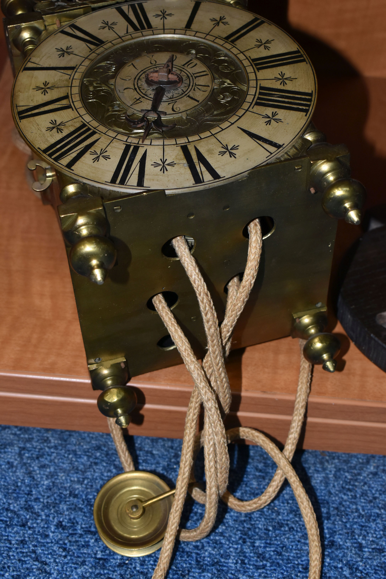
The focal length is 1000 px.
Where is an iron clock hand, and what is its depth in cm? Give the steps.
Pixel: (161, 85)
Opposite edges: (142, 141), (172, 54)
Size in the image = √((172 − 142)² + (141 − 54)²) = 92 px
Physical size ≈ 5.0 cm
Distance = focal length × physical size ÷ size in the image = 1000 × 5.0 ÷ 92 = 54.3 cm
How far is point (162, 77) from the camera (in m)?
0.541
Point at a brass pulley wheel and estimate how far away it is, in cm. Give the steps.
Pixel: (132, 513)
Opposite edges: (125, 554), (140, 470)
Size in the image = √((140 − 125)² + (554 − 470)²) = 85 px
Physical size ≈ 4.8 cm
Distance = focal length × physical size ÷ size in the image = 1000 × 4.8 ÷ 85 = 56.5 cm
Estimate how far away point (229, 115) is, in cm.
53.0
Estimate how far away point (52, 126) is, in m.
0.525
